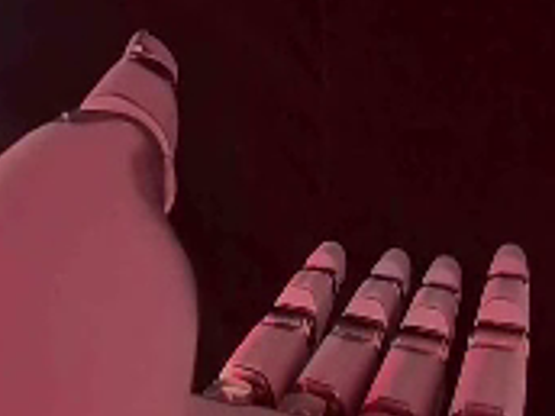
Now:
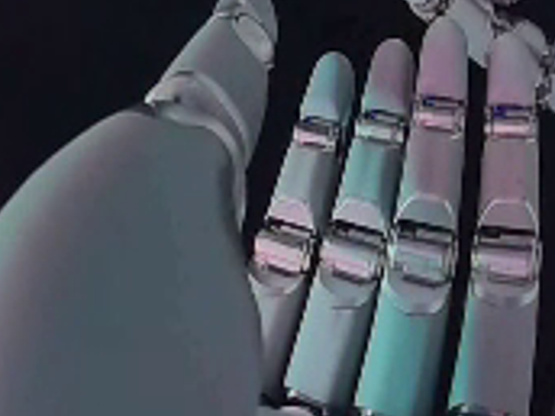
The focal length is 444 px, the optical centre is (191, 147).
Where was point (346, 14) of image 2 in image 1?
out of view
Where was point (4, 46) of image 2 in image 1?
[50, 70]
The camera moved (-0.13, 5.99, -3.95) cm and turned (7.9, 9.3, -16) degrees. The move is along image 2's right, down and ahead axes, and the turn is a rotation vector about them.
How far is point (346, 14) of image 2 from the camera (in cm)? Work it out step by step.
Same point in image 1: out of view, so can't triangulate
Depth by eye ≈ 56.4 cm
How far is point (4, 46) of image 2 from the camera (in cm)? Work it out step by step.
Same point in image 1: (50, 70)
Lens distortion: too large to triangulate
Depth by eye ≈ 80.2 cm
